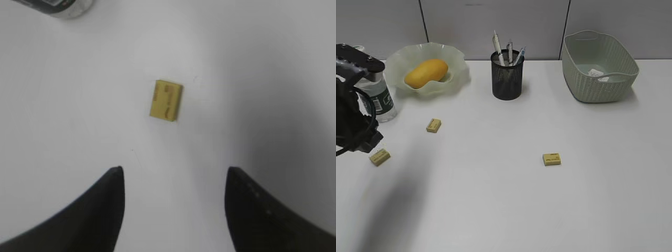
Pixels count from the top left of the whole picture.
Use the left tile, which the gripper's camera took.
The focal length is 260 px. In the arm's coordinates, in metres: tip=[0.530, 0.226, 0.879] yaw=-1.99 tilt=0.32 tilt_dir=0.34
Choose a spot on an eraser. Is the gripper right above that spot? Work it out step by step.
Eraser: pixel (166, 100)
Spot straight below the gripper: (199, 141)
Offset right in the image ≈ -0.027 m
Offset up in the image ≈ 0.035 m
Image right, in the arm's axes = (cos(yaw), sin(yaw)) = (cos(-1.99), sin(-1.99)) = (-0.407, -0.913)
Image up, in the arm's axes = (-sin(yaw), cos(yaw)) = (0.913, -0.407)
Move = offset right × image right + offset up × image up = -0.027 × (-0.407, -0.913) + 0.035 × (0.913, -0.407) = (0.043, 0.010) m
Target = tip + move = (0.530, 0.226) + (0.043, 0.010) = (0.573, 0.236) m
Distance to move = √(0.043² + 0.010²) = 0.044 m
Lined up (within 0.02 m)? 0.044 ≥ 0.02, so no
